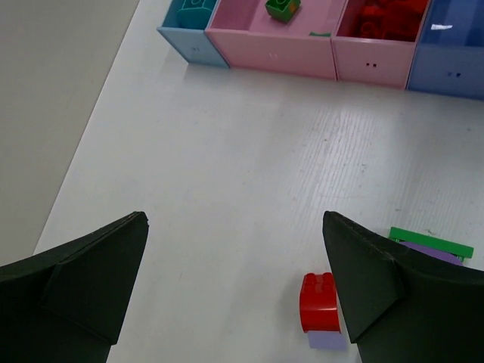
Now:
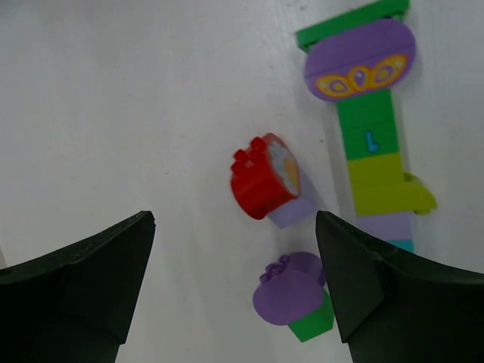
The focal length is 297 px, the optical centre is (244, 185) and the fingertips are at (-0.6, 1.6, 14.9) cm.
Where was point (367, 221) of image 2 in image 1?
out of view
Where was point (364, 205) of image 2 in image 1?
out of view
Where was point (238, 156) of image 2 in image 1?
[310, 278]
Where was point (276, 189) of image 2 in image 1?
[333, 319]
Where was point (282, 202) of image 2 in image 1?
[330, 329]
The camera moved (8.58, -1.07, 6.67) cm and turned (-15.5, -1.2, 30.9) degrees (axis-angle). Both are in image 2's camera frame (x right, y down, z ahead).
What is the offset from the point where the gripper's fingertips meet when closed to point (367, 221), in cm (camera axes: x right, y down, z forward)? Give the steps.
In image 1: out of view, so can't triangulate
Depth ~ 19.5 cm
Right of the camera = (x - centre x) * depth / focal length = (367 - 244) * 19.5 / 297 = 8.1 cm
Down from the camera = (y - centre y) * depth / focal length = (221 - 185) * 19.5 / 297 = 2.4 cm
Offset = (right, down, depth) - fingertips = (8.1, 2.4, 19.5) - (-0.6, 1.6, 14.9) = (8.7, 0.8, 4.6) cm
Would the fingertips close on that exact spot? no
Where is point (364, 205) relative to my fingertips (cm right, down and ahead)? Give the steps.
In image 1: out of view, so can't triangulate
Depth ~ 19.3 cm
Right of the camera = (x - centre x) * depth / focal length = (364 - 244) * 19.3 / 297 = 7.8 cm
Down from the camera = (y - centre y) * depth / focal length = (205 - 185) * 19.3 / 297 = 1.3 cm
Offset = (right, down, depth) - fingertips = (7.8, 1.3, 19.3) - (-0.6, 1.6, 14.9) = (8.4, -0.3, 4.4) cm
Would the fingertips close on that exact spot? no
